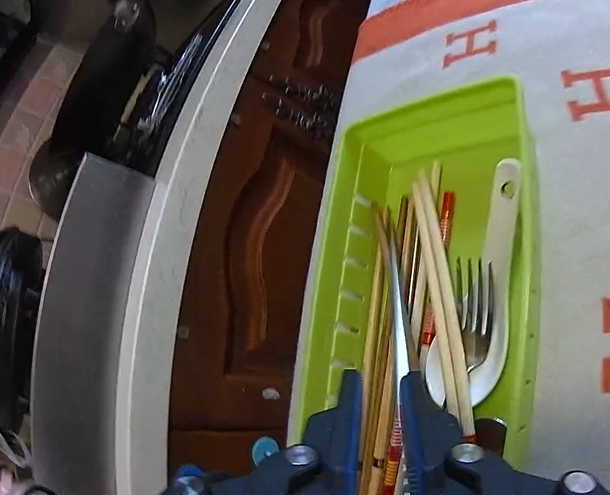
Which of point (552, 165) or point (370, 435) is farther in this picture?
point (370, 435)

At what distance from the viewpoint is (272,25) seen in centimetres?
46.7

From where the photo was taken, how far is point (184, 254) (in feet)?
1.077

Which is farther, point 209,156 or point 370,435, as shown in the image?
point 209,156

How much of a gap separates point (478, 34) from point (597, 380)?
10.57 inches

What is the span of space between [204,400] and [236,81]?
34.3 centimetres

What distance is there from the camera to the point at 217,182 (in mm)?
383

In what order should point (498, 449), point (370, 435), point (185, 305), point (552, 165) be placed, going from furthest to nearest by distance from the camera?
point (185, 305)
point (370, 435)
point (552, 165)
point (498, 449)

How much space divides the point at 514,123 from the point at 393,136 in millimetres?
79

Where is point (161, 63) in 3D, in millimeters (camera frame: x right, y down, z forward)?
(-269, -329, 567)

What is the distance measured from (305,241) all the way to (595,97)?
36.1 centimetres

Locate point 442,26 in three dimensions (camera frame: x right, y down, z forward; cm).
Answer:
(11.2, -20.6, 27.7)

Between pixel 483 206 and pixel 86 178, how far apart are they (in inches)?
14.01

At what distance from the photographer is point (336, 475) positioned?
68mm

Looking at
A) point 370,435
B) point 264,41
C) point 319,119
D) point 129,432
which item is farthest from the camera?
point 319,119

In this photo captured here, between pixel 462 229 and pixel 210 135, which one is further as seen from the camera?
pixel 210 135

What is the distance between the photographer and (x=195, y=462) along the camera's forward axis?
0.310 meters

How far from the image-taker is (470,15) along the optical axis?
0.257m

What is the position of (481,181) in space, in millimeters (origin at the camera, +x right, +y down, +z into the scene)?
(102, -41, 199)

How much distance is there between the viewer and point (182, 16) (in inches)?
27.21

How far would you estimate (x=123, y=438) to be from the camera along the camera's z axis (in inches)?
10.70

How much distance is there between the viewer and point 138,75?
0.542 metres

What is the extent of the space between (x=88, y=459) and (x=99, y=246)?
210 millimetres
